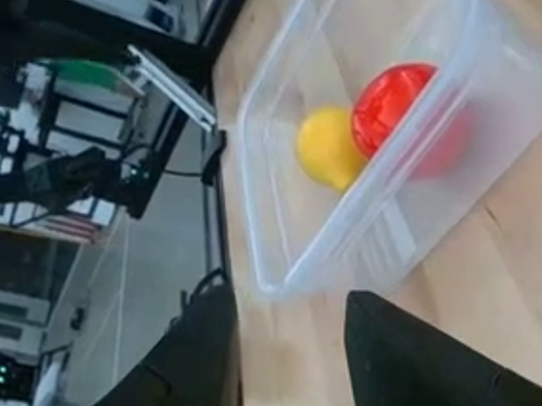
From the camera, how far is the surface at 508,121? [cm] 28 cm
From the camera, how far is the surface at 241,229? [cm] 55 cm
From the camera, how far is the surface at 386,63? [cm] 40 cm
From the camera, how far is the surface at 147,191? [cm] 91 cm
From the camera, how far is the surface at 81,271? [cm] 433 cm
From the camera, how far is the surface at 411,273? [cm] 32 cm
